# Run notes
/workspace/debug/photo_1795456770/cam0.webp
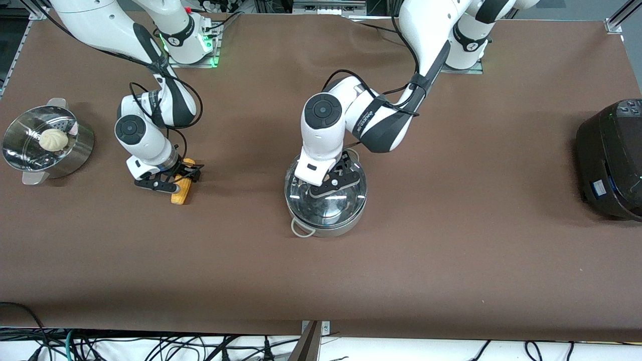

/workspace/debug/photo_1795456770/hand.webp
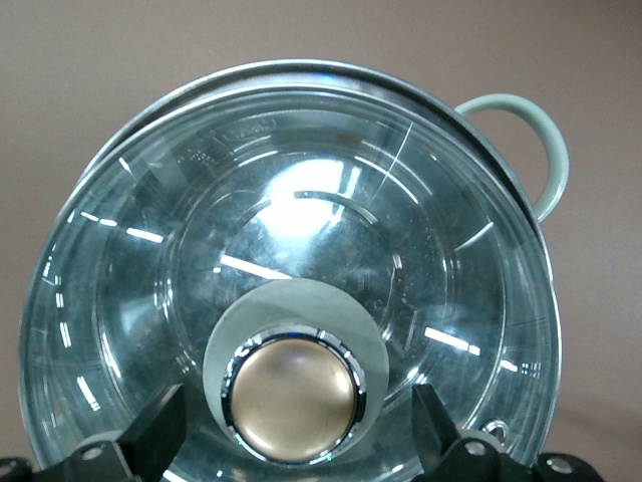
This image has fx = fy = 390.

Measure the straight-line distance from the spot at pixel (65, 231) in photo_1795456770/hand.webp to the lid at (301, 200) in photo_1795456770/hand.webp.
3.7 inches.
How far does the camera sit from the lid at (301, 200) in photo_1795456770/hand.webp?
6.6 inches.
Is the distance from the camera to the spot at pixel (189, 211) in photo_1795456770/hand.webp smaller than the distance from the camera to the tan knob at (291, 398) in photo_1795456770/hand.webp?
No.
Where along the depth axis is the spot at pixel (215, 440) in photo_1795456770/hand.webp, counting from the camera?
6.6 inches.
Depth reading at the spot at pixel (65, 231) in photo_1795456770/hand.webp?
6.0 inches.
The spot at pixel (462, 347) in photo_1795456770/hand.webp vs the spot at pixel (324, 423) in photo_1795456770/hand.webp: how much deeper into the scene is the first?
1.9 inches.
